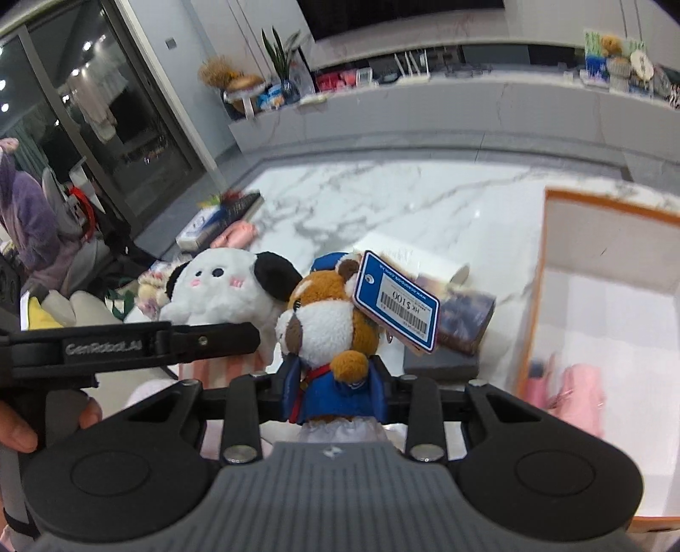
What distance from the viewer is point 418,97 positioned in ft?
4.87

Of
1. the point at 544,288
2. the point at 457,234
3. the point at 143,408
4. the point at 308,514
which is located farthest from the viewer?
the point at 457,234

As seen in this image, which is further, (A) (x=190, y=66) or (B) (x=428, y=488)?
(A) (x=190, y=66)

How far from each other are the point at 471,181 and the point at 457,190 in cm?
3.7

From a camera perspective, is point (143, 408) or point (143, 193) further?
point (143, 193)

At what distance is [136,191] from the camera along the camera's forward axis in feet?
7.46

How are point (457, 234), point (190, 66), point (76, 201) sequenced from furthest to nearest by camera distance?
point (190, 66)
point (76, 201)
point (457, 234)

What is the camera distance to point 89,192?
1.15 metres

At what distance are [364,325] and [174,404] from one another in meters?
0.08

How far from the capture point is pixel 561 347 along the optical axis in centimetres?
26.1

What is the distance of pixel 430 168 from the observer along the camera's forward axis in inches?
22.71

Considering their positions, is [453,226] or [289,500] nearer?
[289,500]

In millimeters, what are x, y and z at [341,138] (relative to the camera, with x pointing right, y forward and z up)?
(41, 1975, 999)

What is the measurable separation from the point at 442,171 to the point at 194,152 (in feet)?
8.58

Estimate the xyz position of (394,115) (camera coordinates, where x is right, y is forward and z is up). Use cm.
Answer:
(35.0, 164.7, 100.5)

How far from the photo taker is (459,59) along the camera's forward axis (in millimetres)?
1367

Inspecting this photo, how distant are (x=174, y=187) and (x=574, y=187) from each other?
2.83 metres

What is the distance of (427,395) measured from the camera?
81mm

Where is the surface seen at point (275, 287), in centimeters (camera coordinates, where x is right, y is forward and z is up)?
(-3.5, 18.6, -0.1)

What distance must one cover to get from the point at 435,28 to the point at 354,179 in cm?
147.4

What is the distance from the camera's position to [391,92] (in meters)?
1.54

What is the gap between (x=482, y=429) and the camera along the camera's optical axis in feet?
0.21

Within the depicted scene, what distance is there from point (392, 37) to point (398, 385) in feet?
6.73
